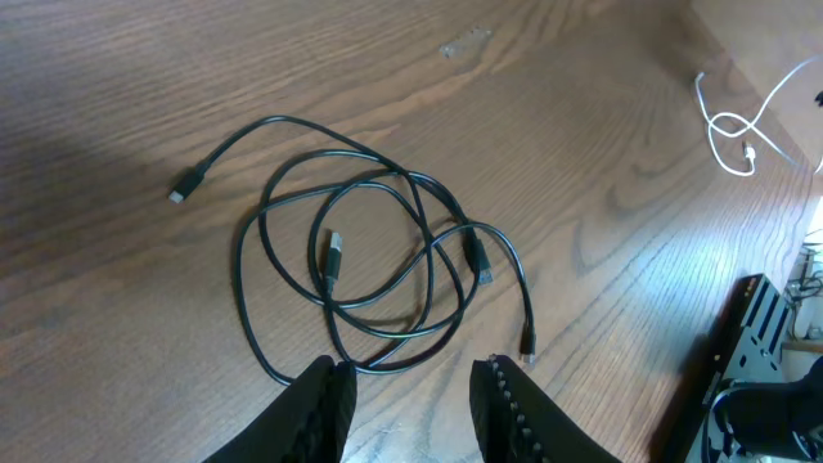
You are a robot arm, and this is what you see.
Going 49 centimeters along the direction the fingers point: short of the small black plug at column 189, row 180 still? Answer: No.
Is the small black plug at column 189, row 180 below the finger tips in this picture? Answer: No.
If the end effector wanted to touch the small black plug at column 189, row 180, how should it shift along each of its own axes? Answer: Left 15.5 centimeters, down 2.2 centimeters and forward 20.2 centimeters.
